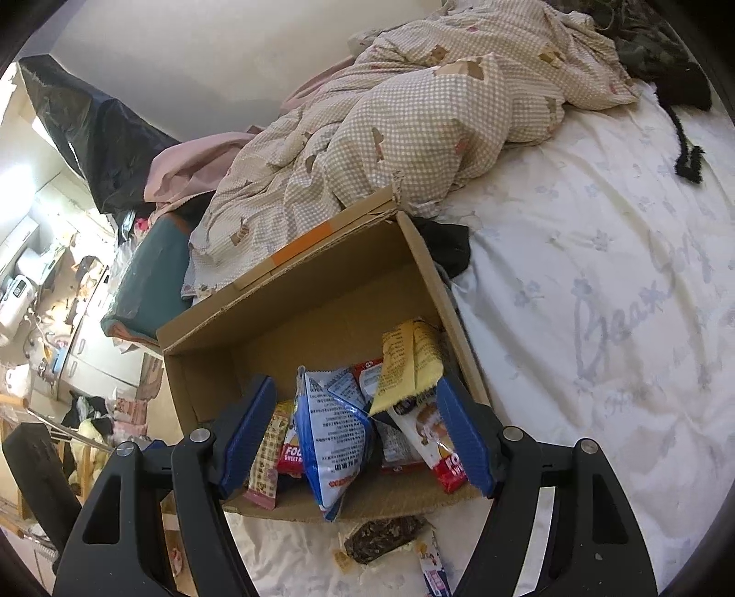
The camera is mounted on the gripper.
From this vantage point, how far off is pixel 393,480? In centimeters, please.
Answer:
about 20.0 centimeters
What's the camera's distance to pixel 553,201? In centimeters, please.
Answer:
about 25.4 centimeters
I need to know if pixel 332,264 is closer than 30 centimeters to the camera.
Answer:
yep
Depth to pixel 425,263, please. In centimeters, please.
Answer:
about 16.0 centimeters
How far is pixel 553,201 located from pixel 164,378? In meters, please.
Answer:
about 2.390 meters
